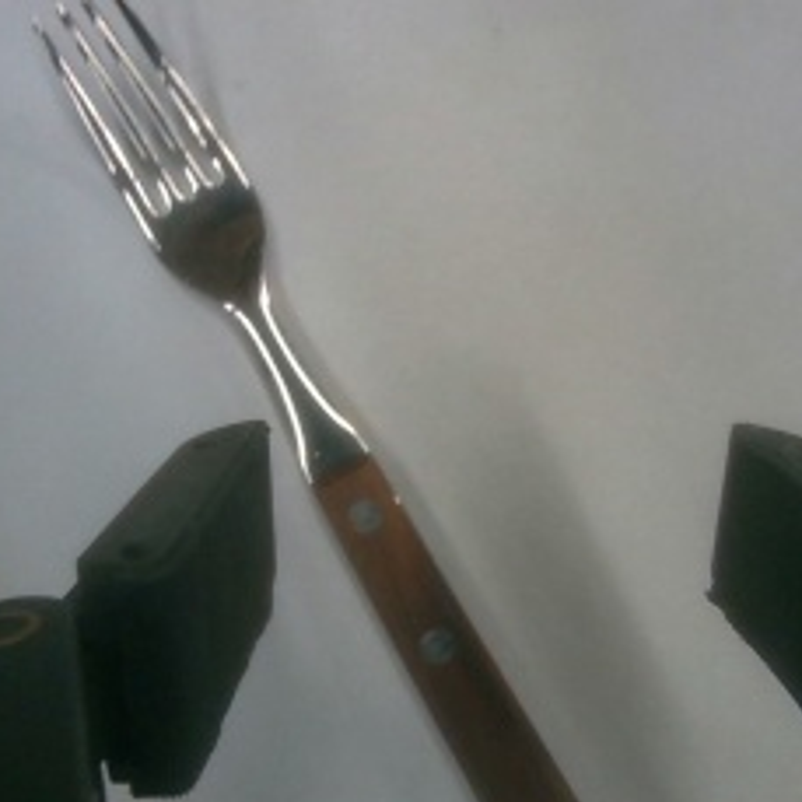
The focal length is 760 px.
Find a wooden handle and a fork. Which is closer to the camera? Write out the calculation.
Wooden handle: at (516, 782), depth: about 13.3 cm
Fork: at (166, 155), depth: about 16.0 cm
Depths: 13.3 < 16.0
Closer: wooden handle
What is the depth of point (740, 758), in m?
0.142
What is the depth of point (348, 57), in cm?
16.3
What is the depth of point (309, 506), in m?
0.150
